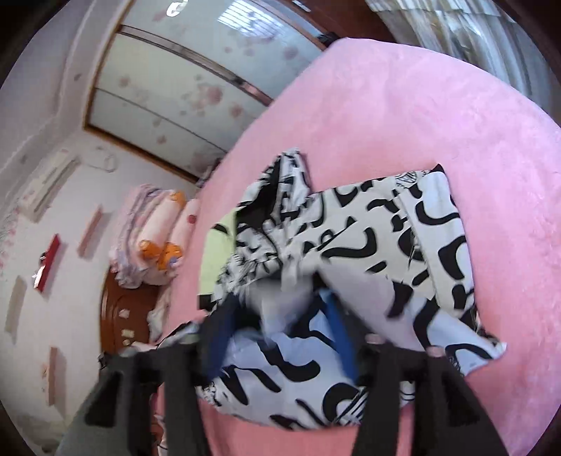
Query: Depth comparison between the spot at (443, 128) and the spot at (213, 128): which is farther?
A) the spot at (213, 128) B) the spot at (443, 128)
Result: A
Query: Range to the spot at (184, 229)?
A) 132 mm B) 287 mm C) 1369 mm D) 627 mm
Result: C
Query: What's the distance to the spot at (331, 255) from the camera position?
A) 335 mm B) 230 mm C) 489 mm D) 157 mm
Result: A
Query: Which object has the greater depth, the spot at (441, 215) or the spot at (237, 183)?
A) the spot at (441, 215) B) the spot at (237, 183)
Result: B
Query: Depth to the spot at (426, 238), please.
A) 211 mm B) 25 mm C) 52 mm D) 104 mm
Result: A
Query: Measure the straight-line distance from the spot at (237, 183) to the spot at (213, 128).
A) 2529 mm B) 1403 mm C) 778 mm D) 432 mm
Result: B
